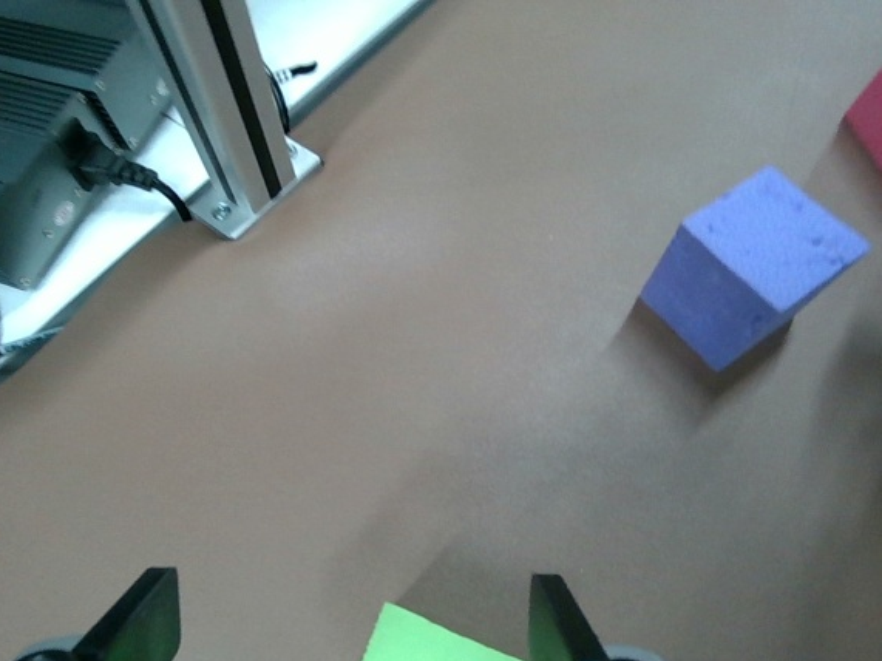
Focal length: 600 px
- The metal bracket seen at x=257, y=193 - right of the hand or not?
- no
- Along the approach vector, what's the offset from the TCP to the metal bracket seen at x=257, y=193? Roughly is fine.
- 8 inches
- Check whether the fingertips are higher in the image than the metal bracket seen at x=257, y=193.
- no
